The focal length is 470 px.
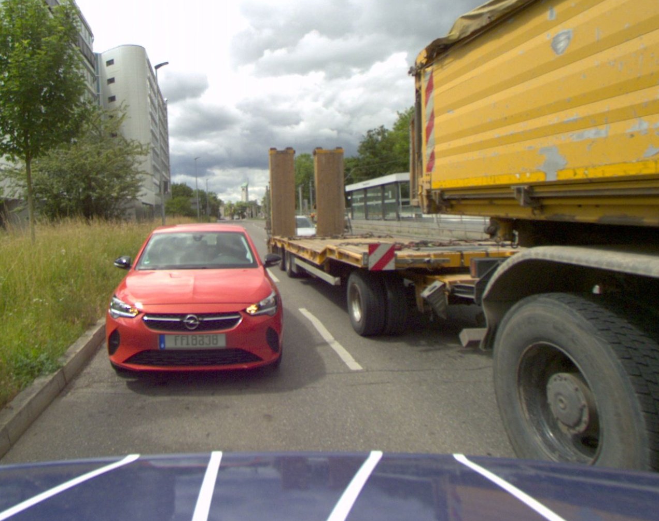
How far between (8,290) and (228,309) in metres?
3.79

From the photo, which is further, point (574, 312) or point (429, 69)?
point (429, 69)

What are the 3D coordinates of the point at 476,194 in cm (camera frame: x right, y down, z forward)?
(82, -40, 304)

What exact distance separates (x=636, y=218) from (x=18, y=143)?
11765 millimetres

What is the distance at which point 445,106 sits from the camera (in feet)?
10.9

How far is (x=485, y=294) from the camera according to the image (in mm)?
3294

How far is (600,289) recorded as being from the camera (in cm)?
253

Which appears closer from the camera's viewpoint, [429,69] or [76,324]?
[429,69]

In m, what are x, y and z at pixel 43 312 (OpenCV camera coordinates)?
(-3.71, 0.71, 5.56)

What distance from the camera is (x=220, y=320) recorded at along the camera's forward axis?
13.3ft

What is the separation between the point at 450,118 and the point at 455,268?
2.66 metres

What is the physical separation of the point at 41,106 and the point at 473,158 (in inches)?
403

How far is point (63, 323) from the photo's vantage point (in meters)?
5.45

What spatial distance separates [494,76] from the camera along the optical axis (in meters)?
2.79

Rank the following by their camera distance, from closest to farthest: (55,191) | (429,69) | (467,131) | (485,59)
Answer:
(485,59) < (467,131) < (429,69) < (55,191)

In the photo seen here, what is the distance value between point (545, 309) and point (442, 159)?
3.58 feet

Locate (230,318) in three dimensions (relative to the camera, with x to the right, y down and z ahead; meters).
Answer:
(-0.88, 0.51, 4.09)

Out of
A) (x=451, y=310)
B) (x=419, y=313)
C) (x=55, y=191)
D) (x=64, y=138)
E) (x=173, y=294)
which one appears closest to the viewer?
(x=173, y=294)

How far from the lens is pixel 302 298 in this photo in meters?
9.35

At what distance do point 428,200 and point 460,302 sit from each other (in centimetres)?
175

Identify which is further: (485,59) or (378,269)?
(378,269)

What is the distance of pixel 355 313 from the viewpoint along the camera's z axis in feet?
20.7

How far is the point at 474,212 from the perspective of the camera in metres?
3.27
